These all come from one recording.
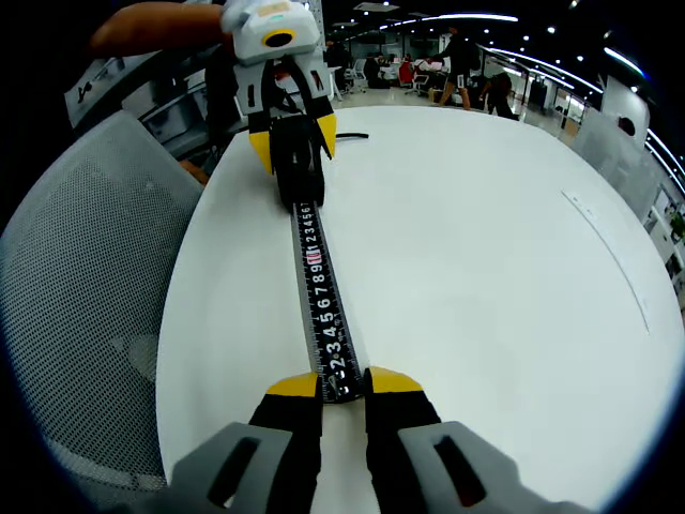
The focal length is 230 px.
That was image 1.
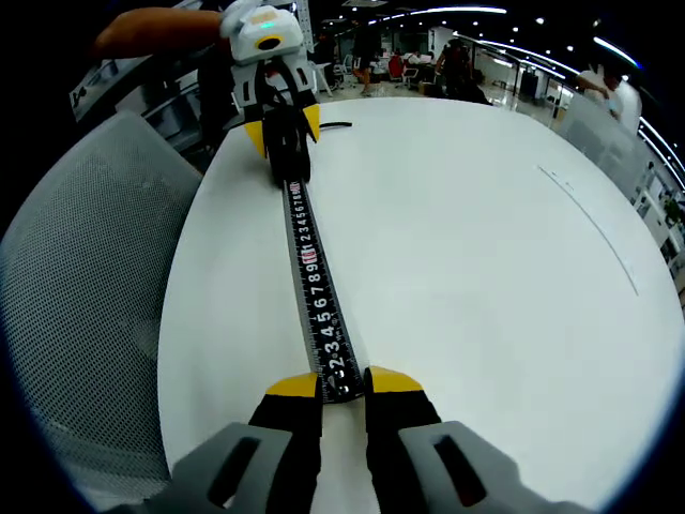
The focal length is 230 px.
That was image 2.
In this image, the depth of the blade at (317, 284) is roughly 15.3 cm.
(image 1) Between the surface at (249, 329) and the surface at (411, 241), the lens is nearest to the surface at (249, 329).
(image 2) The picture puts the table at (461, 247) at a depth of 17.7 cm.
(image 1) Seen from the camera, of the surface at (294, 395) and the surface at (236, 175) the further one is the surface at (236, 175).
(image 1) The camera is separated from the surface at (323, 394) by 9.9 cm.
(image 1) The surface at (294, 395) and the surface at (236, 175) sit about 32.3 cm from each other.
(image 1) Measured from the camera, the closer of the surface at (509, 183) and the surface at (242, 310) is the surface at (242, 310).
